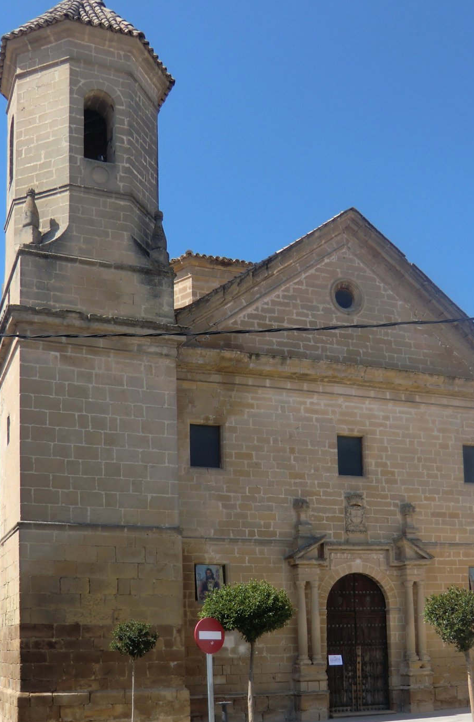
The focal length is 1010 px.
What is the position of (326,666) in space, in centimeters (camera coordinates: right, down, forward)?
(189, 647, 2155)

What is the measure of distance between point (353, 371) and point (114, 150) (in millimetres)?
7331

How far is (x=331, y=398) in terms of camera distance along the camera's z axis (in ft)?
76.1

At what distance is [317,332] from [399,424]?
301 centimetres

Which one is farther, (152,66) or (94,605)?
(152,66)

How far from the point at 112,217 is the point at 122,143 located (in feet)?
5.70

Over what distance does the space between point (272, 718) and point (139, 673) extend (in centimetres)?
364

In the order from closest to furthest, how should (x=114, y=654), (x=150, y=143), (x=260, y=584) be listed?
(x=260, y=584) < (x=114, y=654) < (x=150, y=143)

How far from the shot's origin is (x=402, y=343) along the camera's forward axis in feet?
81.0

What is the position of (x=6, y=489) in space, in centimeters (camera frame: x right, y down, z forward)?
(-466, 259, 2068)

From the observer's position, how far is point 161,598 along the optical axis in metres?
19.4

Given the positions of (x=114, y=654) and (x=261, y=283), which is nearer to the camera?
(x=114, y=654)

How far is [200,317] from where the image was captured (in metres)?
22.2

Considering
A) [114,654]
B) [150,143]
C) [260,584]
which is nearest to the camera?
[260,584]

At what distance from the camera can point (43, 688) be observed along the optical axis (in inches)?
711

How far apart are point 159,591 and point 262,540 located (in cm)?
305

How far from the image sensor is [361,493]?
75.3 feet

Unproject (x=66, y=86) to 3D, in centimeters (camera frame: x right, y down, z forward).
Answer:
(-354, -572, 2102)

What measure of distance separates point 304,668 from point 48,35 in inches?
565

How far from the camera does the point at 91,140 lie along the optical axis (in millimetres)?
23127

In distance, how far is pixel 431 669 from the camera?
2266 centimetres

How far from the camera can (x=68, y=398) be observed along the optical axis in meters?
19.4

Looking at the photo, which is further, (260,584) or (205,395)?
(205,395)
